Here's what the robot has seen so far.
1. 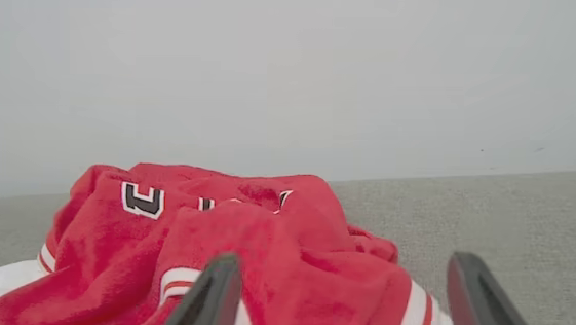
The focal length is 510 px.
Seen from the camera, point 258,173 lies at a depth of 592 millimetres.
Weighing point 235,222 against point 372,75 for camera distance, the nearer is point 235,222.
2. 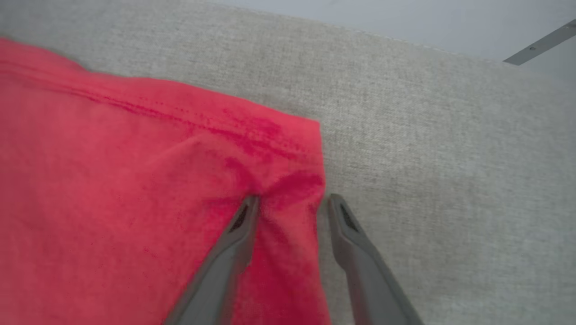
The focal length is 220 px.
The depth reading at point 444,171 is 137 millimetres.
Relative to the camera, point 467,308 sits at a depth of 119 millimetres.
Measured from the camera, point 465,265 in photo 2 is 124 millimetres away.
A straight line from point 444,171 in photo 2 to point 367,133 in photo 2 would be 54 millimetres long.
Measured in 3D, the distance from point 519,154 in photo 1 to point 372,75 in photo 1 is 188 millimetres.
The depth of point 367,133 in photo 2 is 138 millimetres.
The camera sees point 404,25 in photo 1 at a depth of 508 millimetres.
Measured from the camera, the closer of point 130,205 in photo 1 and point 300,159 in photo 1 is point 130,205 in photo 1.
